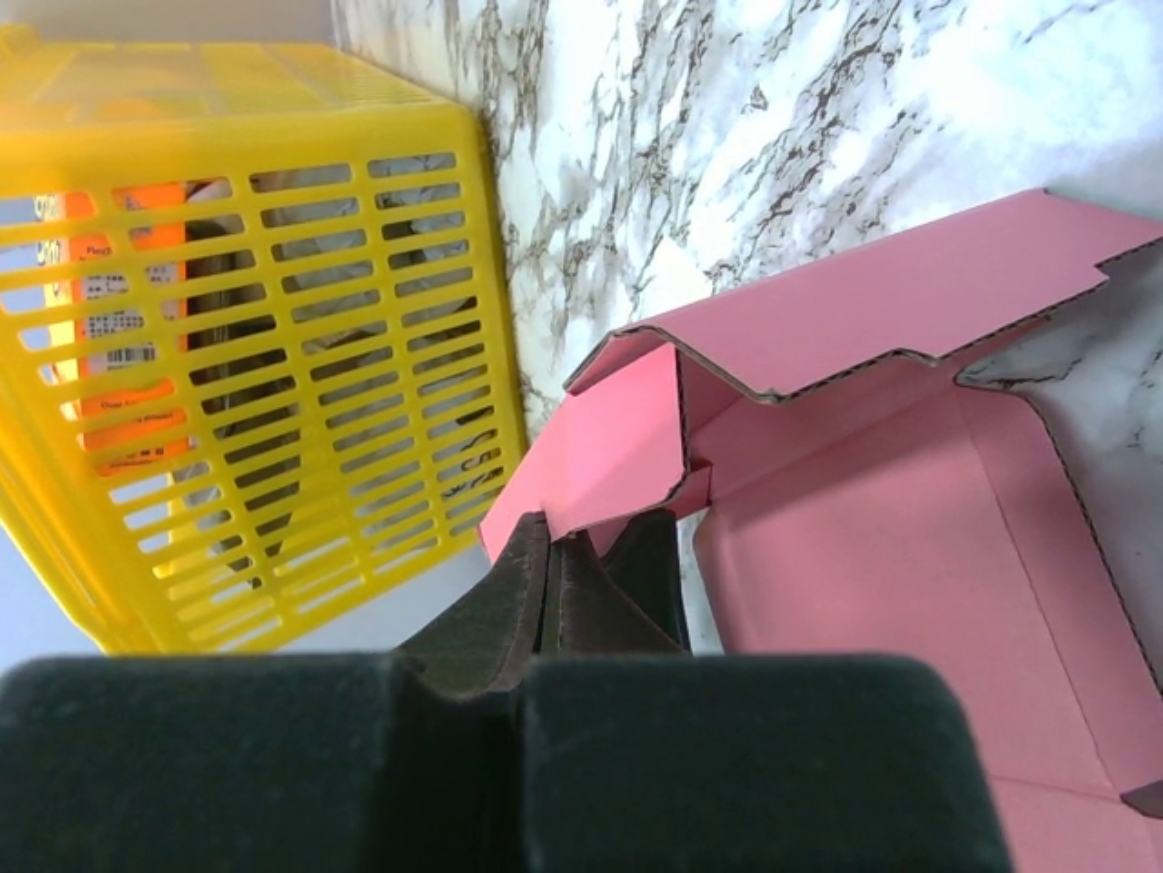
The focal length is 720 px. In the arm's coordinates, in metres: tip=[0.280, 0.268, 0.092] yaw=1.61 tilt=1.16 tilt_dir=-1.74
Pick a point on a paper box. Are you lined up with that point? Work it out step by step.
Paper box: at (894, 504)
Where the gripper would land if lowered vertically: (840, 439)
Error right in the picture ≈ 0.021 m
Error up in the picture ≈ -0.004 m
Picture right, in the arm's axes = (cos(yaw), sin(yaw)) = (cos(1.61), sin(1.61)) = (-0.039, 0.999)
Picture up, in the arm's axes = (-sin(yaw), cos(yaw)) = (-0.999, -0.039)
Move = error right * picture right + error up * picture up = 0.021 * (-0.039, 0.999) + (-0.004) * (-0.999, -0.039) = (0.003, 0.021) m
Target = tip + move = (0.280, 0.268) + (0.003, 0.021) = (0.283, 0.289) m
Length of the move = sqrt(0.003^2 + 0.021^2) = 0.021 m
Lined up (within 0.02 m)? 0.021 >= 0.02, so no
